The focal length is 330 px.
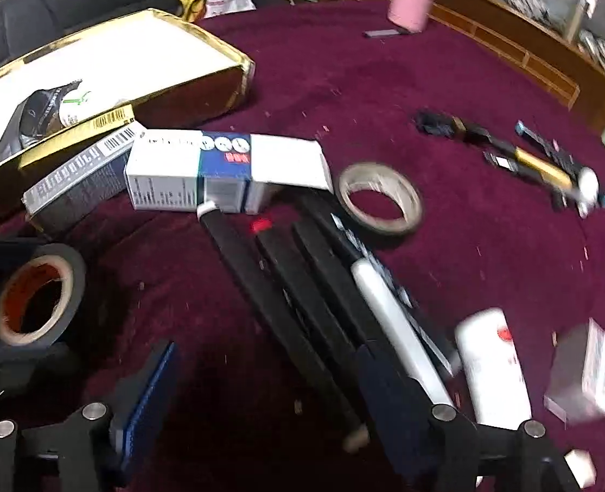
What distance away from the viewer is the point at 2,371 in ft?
0.25

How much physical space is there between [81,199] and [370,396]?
18.9 centimetres

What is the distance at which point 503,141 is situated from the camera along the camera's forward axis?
0.901 ft

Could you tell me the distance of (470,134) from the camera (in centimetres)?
26.9

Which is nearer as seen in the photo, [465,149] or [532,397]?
[532,397]

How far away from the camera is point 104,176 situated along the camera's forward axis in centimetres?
17.5

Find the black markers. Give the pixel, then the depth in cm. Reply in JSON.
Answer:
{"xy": [304, 294], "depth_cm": 15.6}

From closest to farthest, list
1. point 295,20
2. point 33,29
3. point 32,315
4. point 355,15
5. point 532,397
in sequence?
point 32,315, point 532,397, point 295,20, point 355,15, point 33,29

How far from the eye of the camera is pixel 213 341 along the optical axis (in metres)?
0.15

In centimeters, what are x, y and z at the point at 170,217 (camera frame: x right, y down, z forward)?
(-7.8, -1.8, 18.7)

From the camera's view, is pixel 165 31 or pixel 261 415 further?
pixel 165 31

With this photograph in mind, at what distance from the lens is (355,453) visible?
0.13 metres

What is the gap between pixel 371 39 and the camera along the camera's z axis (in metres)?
0.40

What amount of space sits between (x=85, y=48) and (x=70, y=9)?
32.57 inches

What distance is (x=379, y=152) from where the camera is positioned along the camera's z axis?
246mm

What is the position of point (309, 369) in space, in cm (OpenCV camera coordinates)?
(0.4, 5.3, 13.8)

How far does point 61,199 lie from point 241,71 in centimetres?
15.7

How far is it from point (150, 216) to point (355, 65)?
11.06 inches
